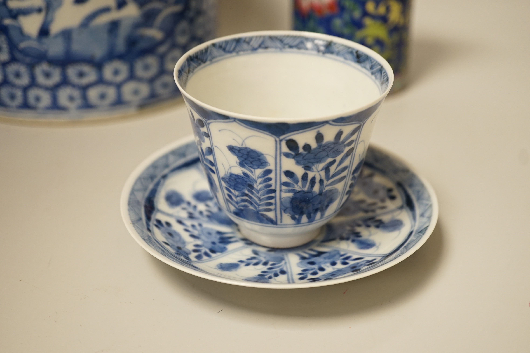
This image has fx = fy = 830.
<question>Which is the more distant of the spot at pixel <486, 289> and the spot at pixel <65, 114>?</question>
<answer>The spot at pixel <65, 114>.</answer>
<question>I need to know which of the spot at pixel <373, 230> and the spot at pixel <160, 43> is farther from the camera.</question>
<answer>The spot at pixel <160, 43>.</answer>
<question>At what distance from the camera does the blue and white saucer seen at <241, 261> appear?</question>
<answer>0.302m.</answer>
<question>What is the true 3D distance from the spot at pixel <65, 114> to the blue and white saucer seen at <241, 261>?</question>
<answer>0.144m.</answer>
